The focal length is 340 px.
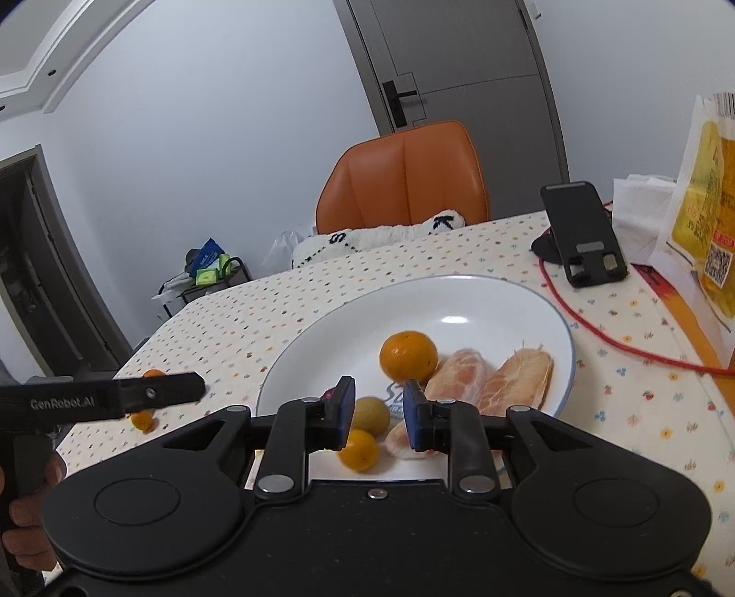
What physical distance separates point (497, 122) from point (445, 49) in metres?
0.434

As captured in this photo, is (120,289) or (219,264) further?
(120,289)

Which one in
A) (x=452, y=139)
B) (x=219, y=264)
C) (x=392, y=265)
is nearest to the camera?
(x=392, y=265)

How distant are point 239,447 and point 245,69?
192.0 centimetres

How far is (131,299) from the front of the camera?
224.9cm

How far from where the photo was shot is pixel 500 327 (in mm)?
238

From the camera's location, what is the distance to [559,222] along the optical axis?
11.70 inches

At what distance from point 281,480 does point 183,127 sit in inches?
84.08

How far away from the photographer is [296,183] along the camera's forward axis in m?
1.690

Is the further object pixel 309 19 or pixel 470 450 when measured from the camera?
pixel 309 19

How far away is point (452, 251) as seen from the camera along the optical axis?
425 mm

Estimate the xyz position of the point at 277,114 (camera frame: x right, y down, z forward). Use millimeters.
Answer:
(-514, -964, 1505)

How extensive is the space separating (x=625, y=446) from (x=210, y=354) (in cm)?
42.6

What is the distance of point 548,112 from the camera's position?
132.4 cm

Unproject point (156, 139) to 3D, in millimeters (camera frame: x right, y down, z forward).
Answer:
(-1354, -1004, 1595)

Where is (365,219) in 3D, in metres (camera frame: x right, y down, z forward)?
(-0.033, -0.216, 0.866)

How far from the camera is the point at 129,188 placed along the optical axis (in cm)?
177.2

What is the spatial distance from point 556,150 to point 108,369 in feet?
12.220

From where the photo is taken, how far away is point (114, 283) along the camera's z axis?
7.183 ft

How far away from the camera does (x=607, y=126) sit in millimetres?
902

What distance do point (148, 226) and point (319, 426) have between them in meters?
2.438

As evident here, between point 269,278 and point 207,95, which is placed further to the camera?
point 207,95

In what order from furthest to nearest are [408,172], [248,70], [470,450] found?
1. [248,70]
2. [408,172]
3. [470,450]
